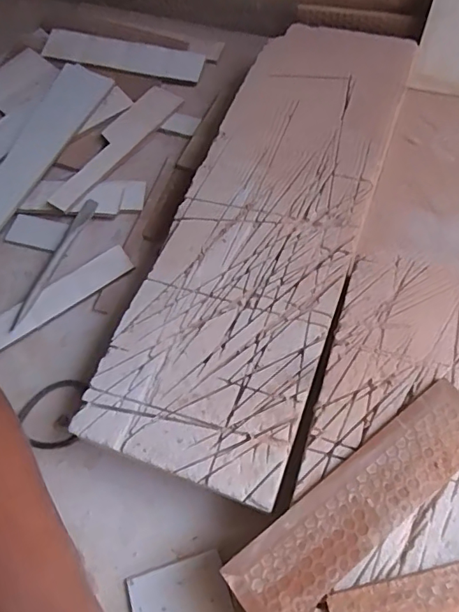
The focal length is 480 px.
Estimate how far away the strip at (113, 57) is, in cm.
72.3
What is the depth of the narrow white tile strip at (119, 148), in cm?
63.6
